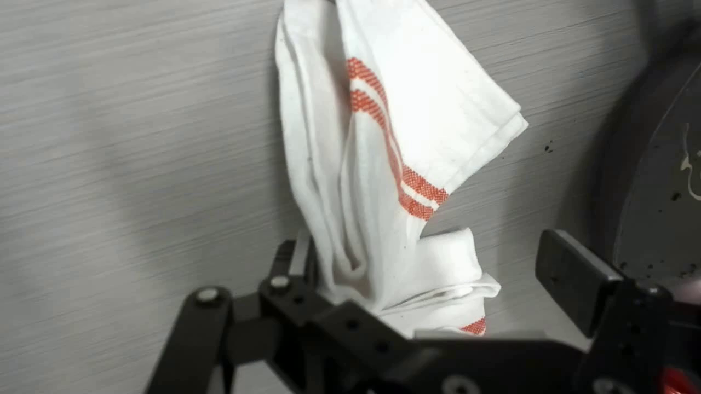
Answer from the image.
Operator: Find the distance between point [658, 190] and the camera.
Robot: About 32.8 cm.
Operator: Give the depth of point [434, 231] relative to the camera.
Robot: Close to 29.1 cm.
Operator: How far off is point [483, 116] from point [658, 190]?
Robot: Just about 19.2 cm.
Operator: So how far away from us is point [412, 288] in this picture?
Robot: It's about 28.4 cm away.
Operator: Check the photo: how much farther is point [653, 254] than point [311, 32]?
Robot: About 15.5 cm.
